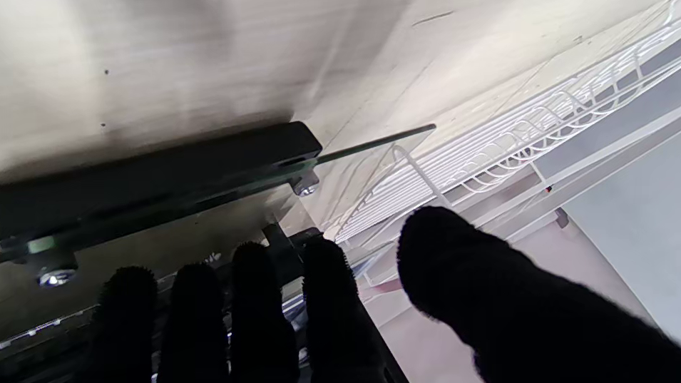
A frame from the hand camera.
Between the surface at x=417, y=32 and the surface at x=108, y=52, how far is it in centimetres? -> 12.8
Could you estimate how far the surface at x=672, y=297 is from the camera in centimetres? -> 94.3
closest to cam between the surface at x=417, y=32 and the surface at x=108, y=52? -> surface at x=108, y=52
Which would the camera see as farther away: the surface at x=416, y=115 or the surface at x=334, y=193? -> surface at x=334, y=193
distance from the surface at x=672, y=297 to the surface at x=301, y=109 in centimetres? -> 110.8
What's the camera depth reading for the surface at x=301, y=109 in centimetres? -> 17.7
